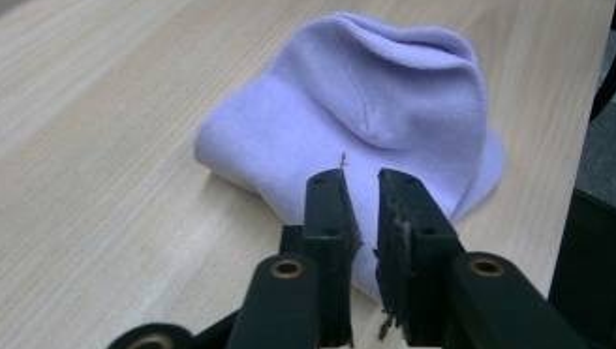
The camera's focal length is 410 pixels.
Q: What distance separates the cloth near <372, 91> from the camera?
A: Approx. 13.9 cm.
Q: Tell me the distance from the viewpoint to the surface at <228, 149>.
A: Approx. 12.5 cm.
Q: How much more distant than the surface at <269, 151> is the surface at <72, 38>?
A: Approx. 5.2 cm.
Q: depth of the surface at <468, 87>
A: Approx. 13.0 cm.
